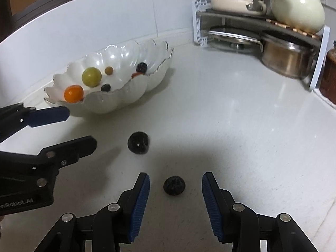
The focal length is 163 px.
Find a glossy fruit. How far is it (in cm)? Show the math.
Position in the image: (138, 143)
Edge pixels: (136, 154), (139, 131)
Size in pixels = sqrt((139 - 136)^2 + (154 - 131)^2) = 23 px
True size ≈ 2.9 cm
Depth = focal length * true size / size in pixels = 163 * 2.9 / 23 = 20.6 cm
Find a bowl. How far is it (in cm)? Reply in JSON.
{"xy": [131, 89], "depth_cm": 22.1}
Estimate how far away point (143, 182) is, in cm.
10.1
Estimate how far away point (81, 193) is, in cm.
16.8
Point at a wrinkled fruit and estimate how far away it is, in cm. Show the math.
Position in the image: (174, 185)
Edge pixels: (165, 192), (183, 179)
Size in pixels = sqrt((183 - 165)^2 + (192 - 179)^2) = 22 px
True size ≈ 2.3 cm
Depth = focal length * true size / size in pixels = 163 * 2.3 / 22 = 17.0 cm
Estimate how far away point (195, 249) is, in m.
0.121
